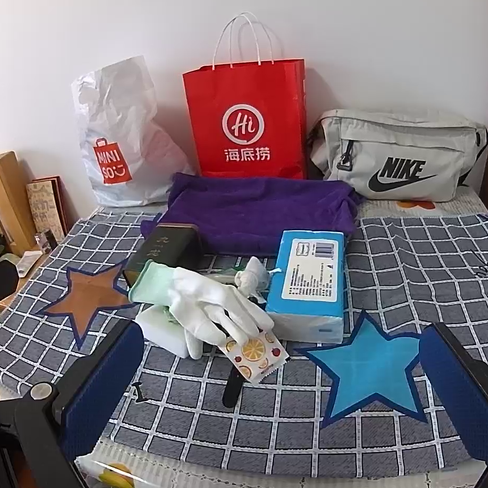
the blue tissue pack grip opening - 3.5 inches
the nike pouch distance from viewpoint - 23.6 inches
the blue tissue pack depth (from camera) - 14.3 inches
